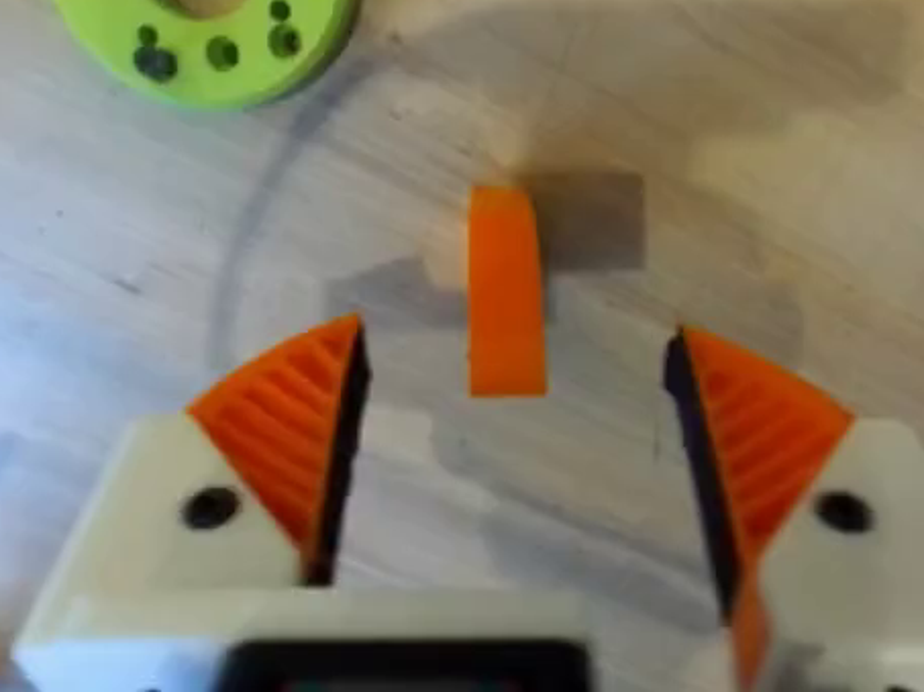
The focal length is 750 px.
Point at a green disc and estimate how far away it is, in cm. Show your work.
Pixel: (202, 29)
Edge pixels: (72, 33), (349, 33)
Size in pixels = 349 - 72 = 277 px
True size ≈ 8.1 cm
Distance from the camera = focal length · true size / size in pixels = 750 · 8.1 / 277 = 21.9 cm
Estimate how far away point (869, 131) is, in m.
0.26
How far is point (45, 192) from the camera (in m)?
0.25
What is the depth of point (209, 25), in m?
0.22
